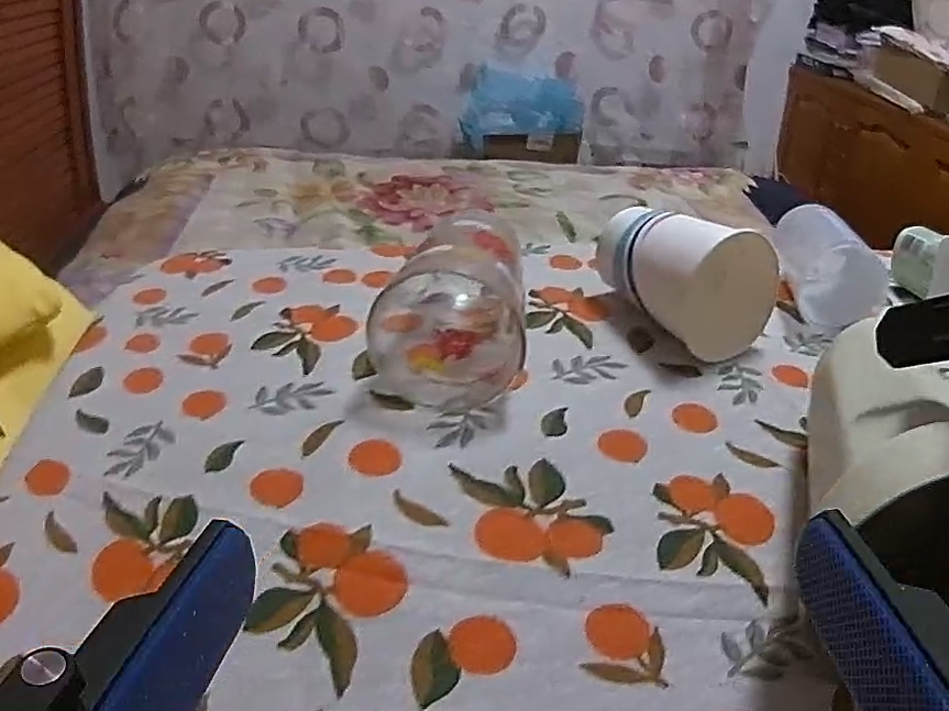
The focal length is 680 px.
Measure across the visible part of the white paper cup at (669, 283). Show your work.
Real span ≈ 10.0 cm
Endpoints: (597, 267), (775, 307)
Apparent span = √((775 − 597)² + (307 − 267)²) = 182 px
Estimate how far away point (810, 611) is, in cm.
10.3
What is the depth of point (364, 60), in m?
1.972
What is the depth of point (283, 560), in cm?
20.7
